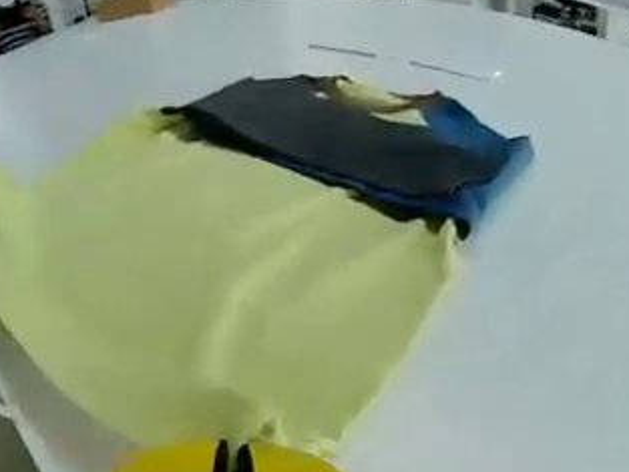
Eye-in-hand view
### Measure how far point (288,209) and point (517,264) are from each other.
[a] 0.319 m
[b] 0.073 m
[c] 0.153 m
c

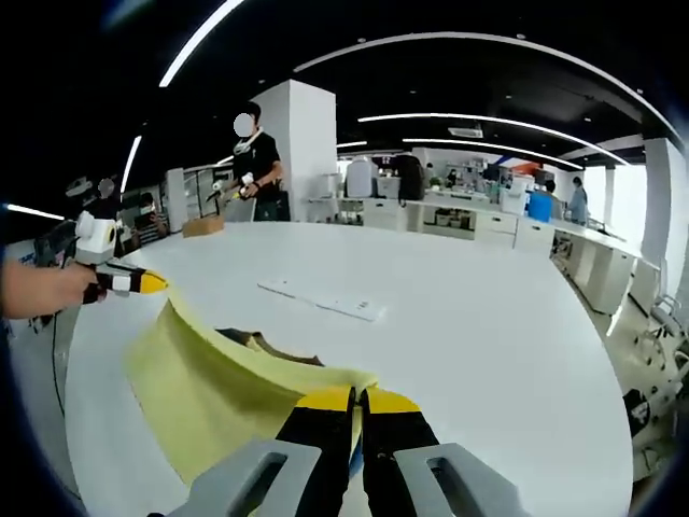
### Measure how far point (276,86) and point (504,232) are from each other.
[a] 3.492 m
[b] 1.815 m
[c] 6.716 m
a

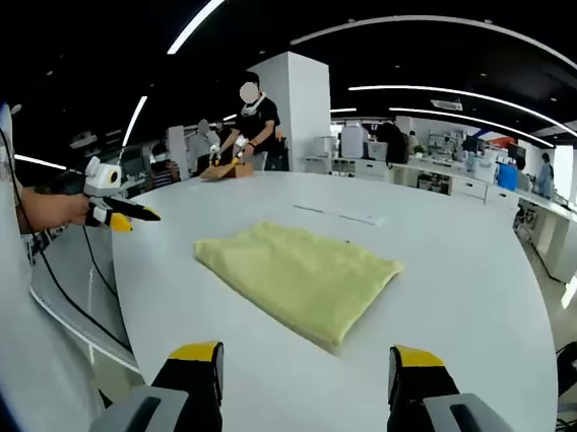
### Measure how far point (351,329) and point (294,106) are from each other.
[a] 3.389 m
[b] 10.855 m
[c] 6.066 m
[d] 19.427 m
a

